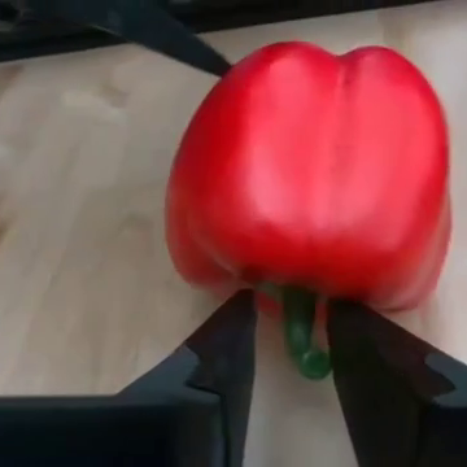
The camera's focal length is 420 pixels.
Distance from the end of the fingers to the green stem at pixel (311,361), please. Answer in metres.
0.014 m
What's the distance between the gripper's fingertips and the red pepper at pixel (309,218)?
A) 0.088 m B) 0.027 m C) 0.049 m
B
